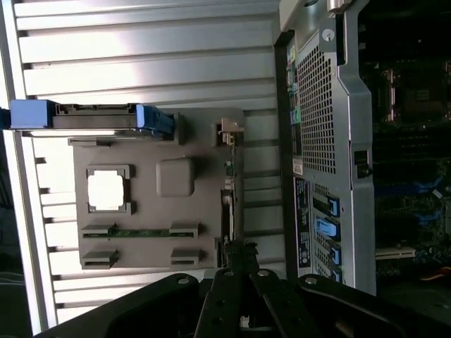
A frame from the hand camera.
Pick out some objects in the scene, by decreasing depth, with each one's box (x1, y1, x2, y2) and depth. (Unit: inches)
1. black computer motherboard: [359, 7, 451, 280]; 13.2 in
2. silver computer case: [288, 0, 376, 294]; 8.8 in

